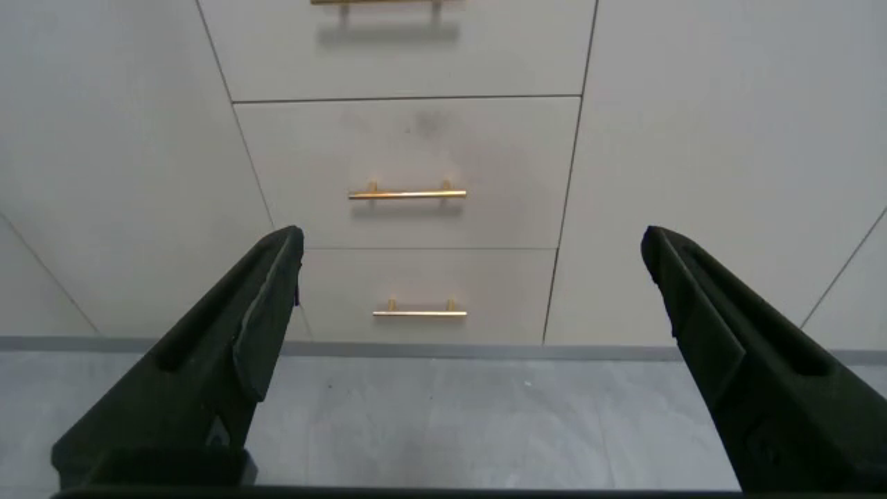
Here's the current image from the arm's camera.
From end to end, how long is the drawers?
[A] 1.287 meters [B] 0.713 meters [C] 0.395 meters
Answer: C
